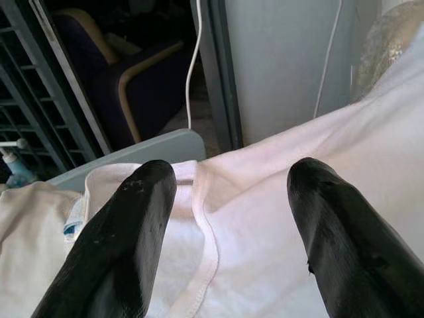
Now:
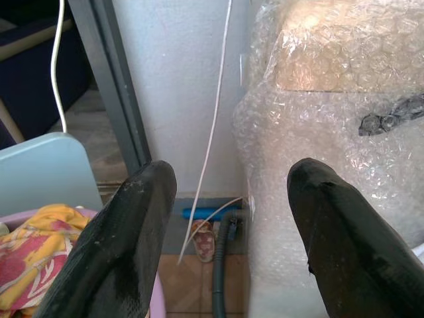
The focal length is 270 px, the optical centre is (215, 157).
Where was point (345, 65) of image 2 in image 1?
out of view
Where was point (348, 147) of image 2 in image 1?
out of view
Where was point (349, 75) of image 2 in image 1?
out of view
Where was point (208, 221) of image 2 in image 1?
hidden
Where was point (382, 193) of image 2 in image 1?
out of view
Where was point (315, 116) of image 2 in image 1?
out of view
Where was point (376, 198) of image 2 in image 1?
out of view
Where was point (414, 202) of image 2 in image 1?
out of view
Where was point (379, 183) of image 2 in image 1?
out of view
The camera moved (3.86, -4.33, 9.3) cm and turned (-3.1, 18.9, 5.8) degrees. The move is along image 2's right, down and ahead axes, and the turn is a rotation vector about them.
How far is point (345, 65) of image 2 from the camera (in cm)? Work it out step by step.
In image 1: out of view, so can't triangulate
Depth by eye ≈ 18.1 cm
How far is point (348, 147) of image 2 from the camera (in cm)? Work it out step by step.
In image 1: out of view, so can't triangulate
Depth by eye ≈ 20.8 cm
